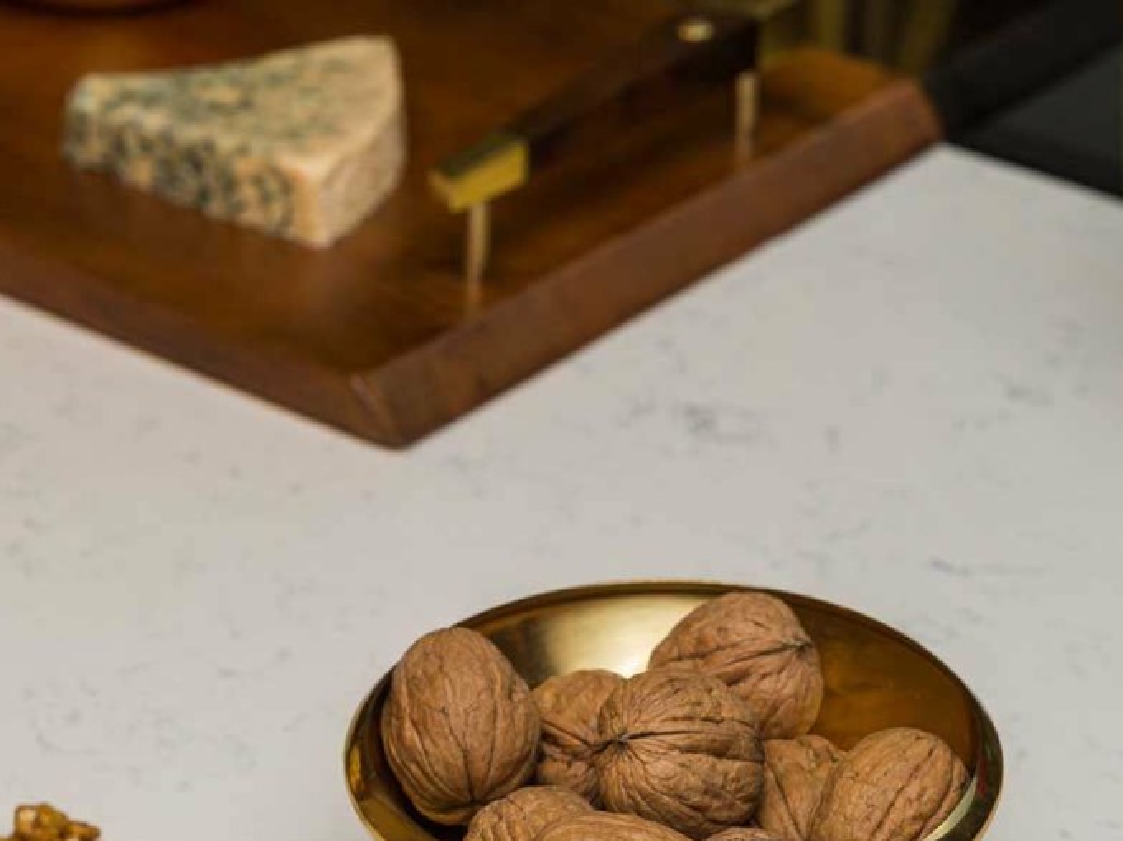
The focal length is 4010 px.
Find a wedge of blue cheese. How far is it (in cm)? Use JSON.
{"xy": [254, 136], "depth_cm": 118.7}
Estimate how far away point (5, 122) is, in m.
1.264
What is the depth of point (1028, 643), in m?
1.023
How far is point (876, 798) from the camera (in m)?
0.810
